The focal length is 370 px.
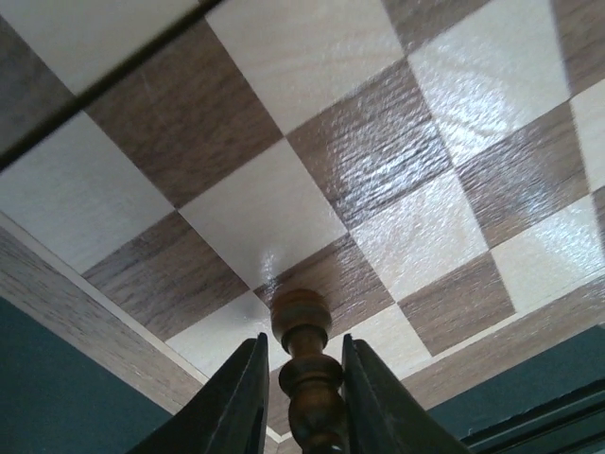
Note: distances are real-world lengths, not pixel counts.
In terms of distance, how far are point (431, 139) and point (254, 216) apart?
0.150 feet

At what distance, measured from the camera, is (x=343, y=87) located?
0.078 m

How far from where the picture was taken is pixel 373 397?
0.061 m

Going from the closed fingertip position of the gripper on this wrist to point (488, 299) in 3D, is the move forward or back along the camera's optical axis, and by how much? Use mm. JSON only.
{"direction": "forward", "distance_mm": 19}

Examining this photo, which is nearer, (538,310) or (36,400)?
(538,310)

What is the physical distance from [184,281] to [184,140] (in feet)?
0.122

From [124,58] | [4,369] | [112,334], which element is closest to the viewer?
[124,58]

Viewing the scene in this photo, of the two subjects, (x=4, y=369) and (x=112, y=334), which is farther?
(x=4, y=369)

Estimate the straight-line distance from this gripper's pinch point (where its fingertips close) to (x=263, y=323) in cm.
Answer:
1.8

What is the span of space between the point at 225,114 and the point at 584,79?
3.23 inches

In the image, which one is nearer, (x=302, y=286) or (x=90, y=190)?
(x=90, y=190)

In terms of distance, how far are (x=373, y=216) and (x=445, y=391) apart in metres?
0.081

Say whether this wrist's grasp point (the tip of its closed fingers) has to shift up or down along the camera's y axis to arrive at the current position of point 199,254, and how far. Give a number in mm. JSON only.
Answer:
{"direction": "up", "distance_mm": 27}

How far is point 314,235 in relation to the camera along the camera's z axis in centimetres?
9.5

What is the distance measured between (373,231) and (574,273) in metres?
0.069

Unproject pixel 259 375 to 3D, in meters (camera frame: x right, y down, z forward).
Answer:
(-0.010, 0.031, 0.079)

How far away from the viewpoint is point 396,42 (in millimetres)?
75

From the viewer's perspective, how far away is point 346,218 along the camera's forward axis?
94 mm

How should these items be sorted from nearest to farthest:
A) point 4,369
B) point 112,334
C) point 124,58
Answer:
1. point 124,58
2. point 112,334
3. point 4,369

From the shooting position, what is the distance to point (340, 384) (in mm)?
86

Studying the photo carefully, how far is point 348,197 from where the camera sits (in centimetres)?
9.1

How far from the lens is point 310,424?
76 millimetres

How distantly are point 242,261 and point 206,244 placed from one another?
1.0 cm

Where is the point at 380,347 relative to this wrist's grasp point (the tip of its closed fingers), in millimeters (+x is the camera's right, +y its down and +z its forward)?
(24, 5, 23)

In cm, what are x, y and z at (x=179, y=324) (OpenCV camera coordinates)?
(-3.5, 2.7, 10.3)

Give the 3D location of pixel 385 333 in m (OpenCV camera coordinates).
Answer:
(0.025, 0.032, 0.115)

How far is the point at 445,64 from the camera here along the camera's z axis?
79 mm
